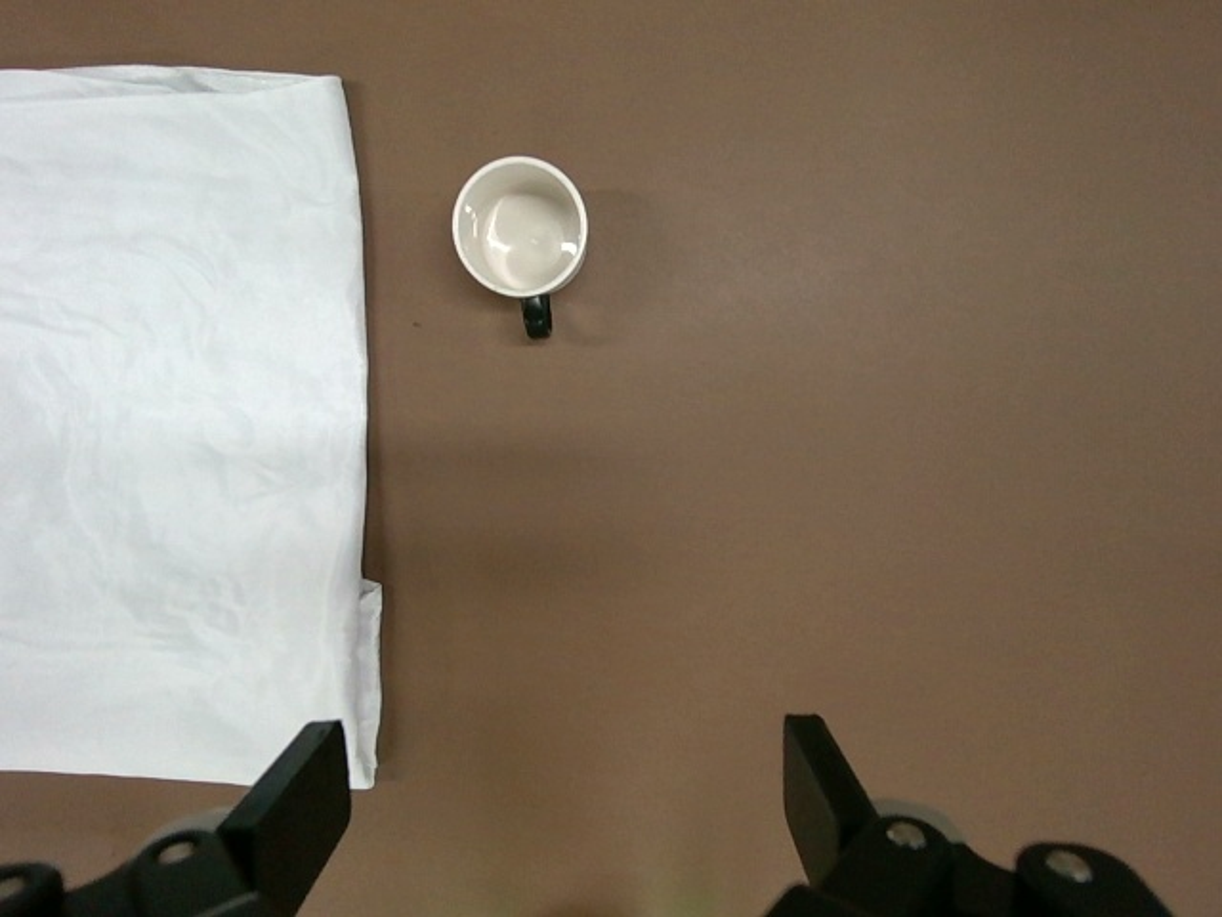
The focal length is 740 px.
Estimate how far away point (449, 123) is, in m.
0.584
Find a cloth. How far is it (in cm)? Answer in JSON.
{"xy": [188, 610], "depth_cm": 62.8}
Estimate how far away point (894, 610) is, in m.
0.631
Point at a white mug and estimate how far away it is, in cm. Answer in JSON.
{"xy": [520, 211], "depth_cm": 58.7}
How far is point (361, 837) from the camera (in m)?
0.678
